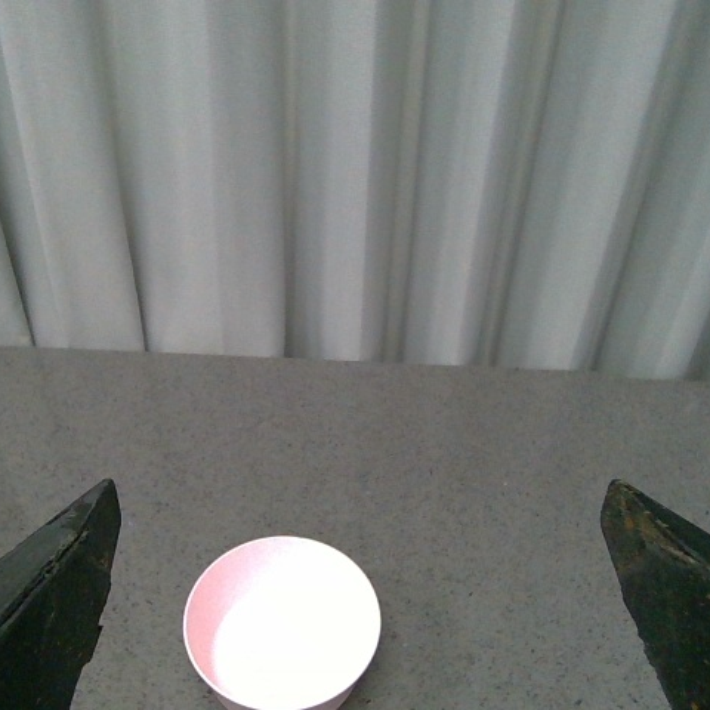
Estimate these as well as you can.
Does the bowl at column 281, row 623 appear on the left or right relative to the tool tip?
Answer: Left
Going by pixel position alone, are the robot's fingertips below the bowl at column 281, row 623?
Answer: No
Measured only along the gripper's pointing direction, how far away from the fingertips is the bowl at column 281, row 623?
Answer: About 186 mm
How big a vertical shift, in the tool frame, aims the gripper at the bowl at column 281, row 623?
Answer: 291 mm down
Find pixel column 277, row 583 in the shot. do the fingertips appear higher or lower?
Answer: Higher
